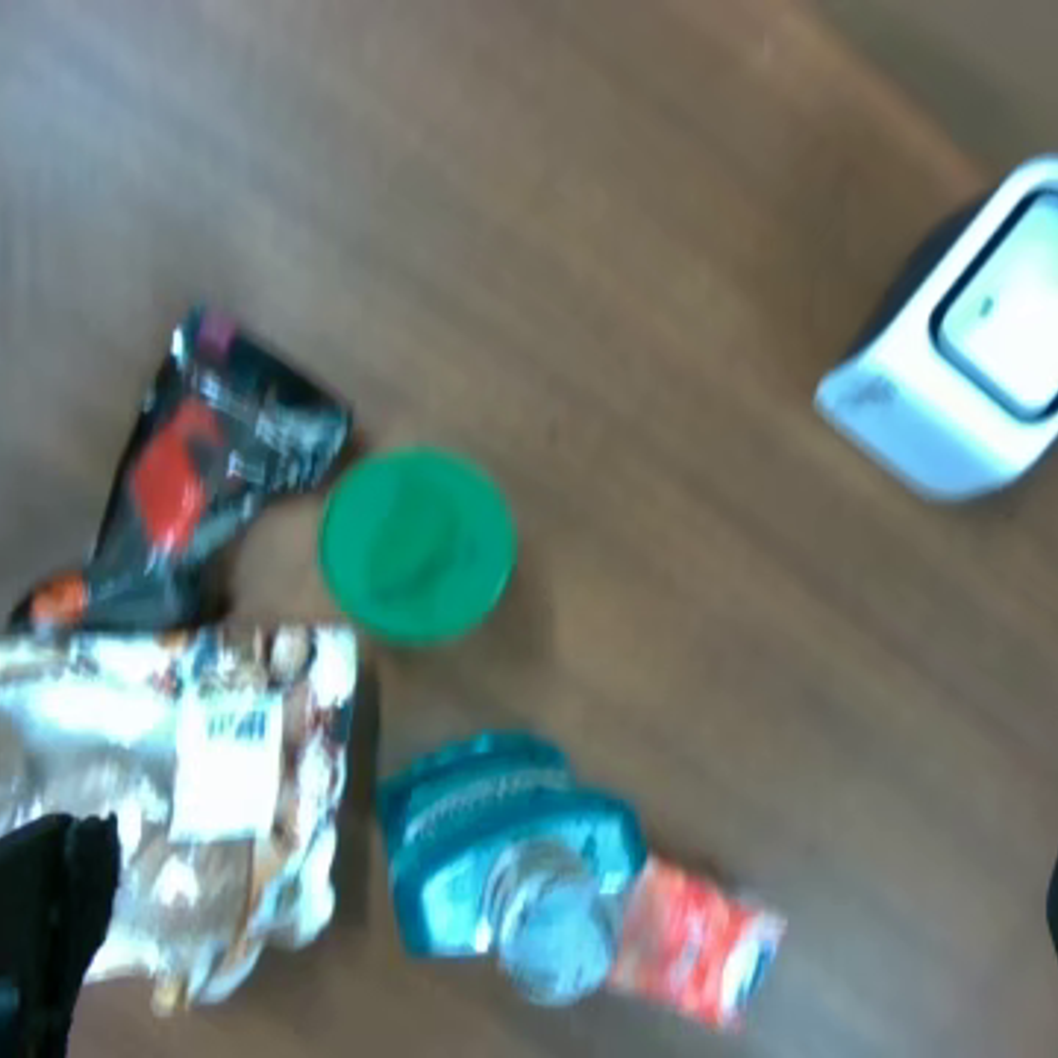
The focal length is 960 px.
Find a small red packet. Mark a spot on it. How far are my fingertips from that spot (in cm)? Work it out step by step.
Where the fingertips would meet: pixel (568, 867), depth ≈ 9.5 cm
Small red packet: pixel (703, 938), depth ≈ 38.8 cm
Forward = object depth − fingertip depth = 38.8 − 9.5 = 29.3 cm
Right of the fingertips ≈ 5.2 cm
Down from the fingertips ≈ 13.3 cm
Distance = √(forward² + right² + down²) = √(29.3² + 5.2² + 13.3²) = 32.6 cm
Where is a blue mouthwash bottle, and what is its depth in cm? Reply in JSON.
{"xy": [512, 841], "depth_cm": 26.7}
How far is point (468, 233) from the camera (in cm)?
41.9
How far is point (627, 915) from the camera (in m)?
0.385
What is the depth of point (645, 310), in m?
0.437
